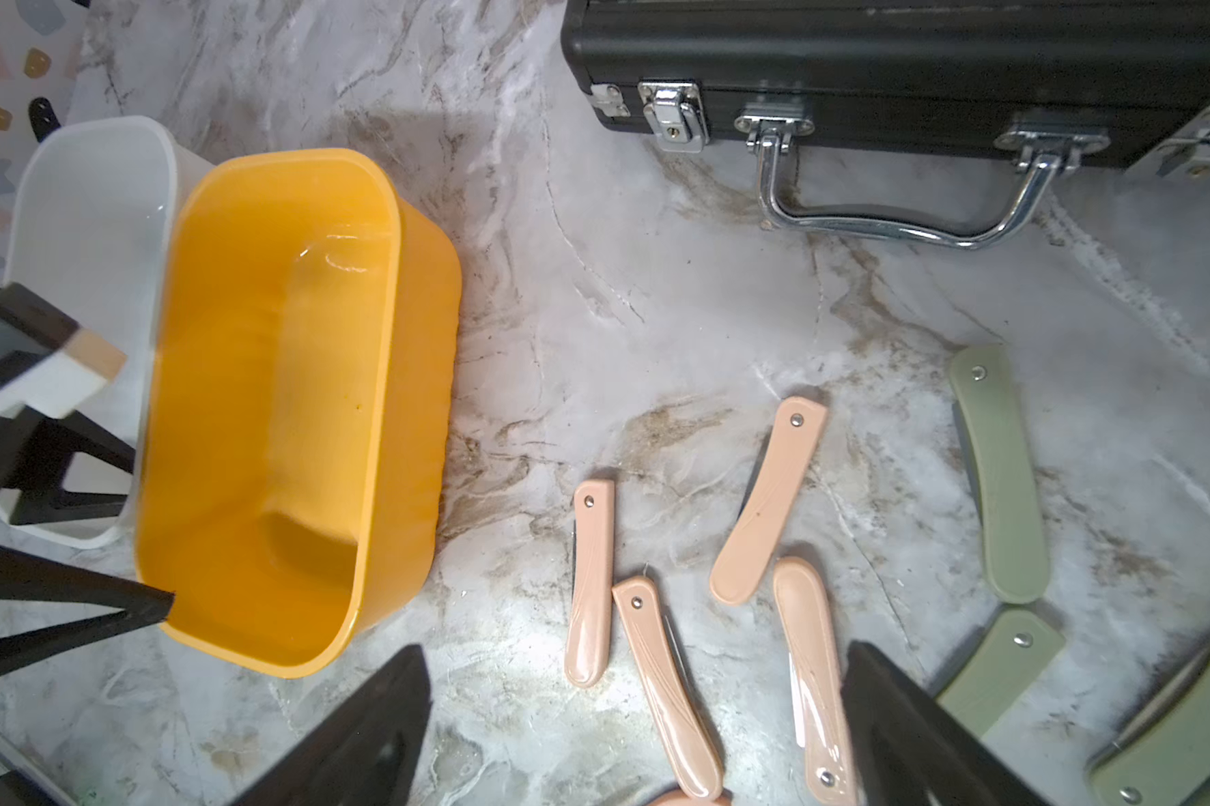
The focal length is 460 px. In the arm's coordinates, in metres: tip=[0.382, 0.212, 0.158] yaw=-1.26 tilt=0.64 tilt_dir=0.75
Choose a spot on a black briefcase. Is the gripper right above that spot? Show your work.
Black briefcase: pixel (1156, 89)
Going straight down, the gripper lands at: (726, 553)
Offset right in the image ≈ 0.145 m
Offset up in the image ≈ 0.151 m
Image right, in the arm's axes = (cos(yaw), sin(yaw)) = (cos(-1.26), sin(-1.26)) = (0.306, -0.952)
Image up, in the arm's axes = (-sin(yaw), cos(yaw)) = (0.952, 0.306)
Move = offset right × image right + offset up × image up = 0.145 × (0.306, -0.952) + 0.151 × (0.952, 0.306) = (0.188, -0.092) m
Target = tip + move = (0.382, 0.212) + (0.188, -0.092) = (0.570, 0.120) m
Length of the move = √(0.188² + (-0.092)²) = 0.209 m
Lined up (within 0.02 m)? 0.209 ≥ 0.02, so no
